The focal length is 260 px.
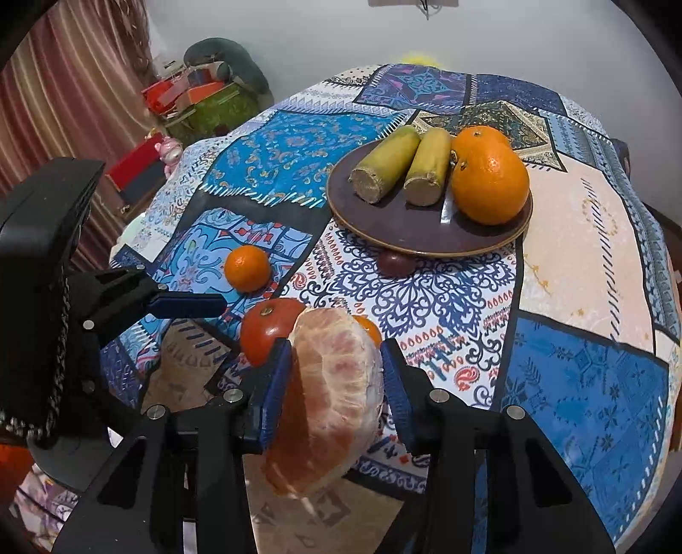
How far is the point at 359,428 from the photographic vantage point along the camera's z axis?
0.096 metres

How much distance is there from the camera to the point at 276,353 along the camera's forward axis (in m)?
0.104

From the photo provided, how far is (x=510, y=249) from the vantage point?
0.578 ft

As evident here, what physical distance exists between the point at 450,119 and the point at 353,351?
1.335 feet

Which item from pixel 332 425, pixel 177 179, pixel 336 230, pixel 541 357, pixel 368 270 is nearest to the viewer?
pixel 332 425

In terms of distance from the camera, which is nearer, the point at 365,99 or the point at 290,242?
the point at 290,242

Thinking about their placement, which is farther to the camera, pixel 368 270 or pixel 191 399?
pixel 368 270

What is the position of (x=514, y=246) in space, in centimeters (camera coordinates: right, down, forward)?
(14.8, -3.0, 17.8)

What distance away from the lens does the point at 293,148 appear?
324 millimetres

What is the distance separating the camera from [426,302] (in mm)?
165

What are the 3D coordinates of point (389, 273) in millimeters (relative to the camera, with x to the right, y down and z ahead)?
(40, -6, 185)

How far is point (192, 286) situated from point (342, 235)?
13.9 centimetres

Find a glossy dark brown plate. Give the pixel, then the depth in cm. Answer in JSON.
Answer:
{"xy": [426, 239], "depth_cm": 18.9}

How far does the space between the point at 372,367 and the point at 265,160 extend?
30.9cm

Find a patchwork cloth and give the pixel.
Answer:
(588, 375)

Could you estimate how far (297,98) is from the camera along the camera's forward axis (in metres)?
0.436

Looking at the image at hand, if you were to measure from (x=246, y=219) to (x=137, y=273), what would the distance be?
0.473ft

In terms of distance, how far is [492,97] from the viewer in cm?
33.2

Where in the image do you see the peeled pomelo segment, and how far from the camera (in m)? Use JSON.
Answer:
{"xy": [337, 384], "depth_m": 0.106}

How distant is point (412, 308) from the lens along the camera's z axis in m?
0.166
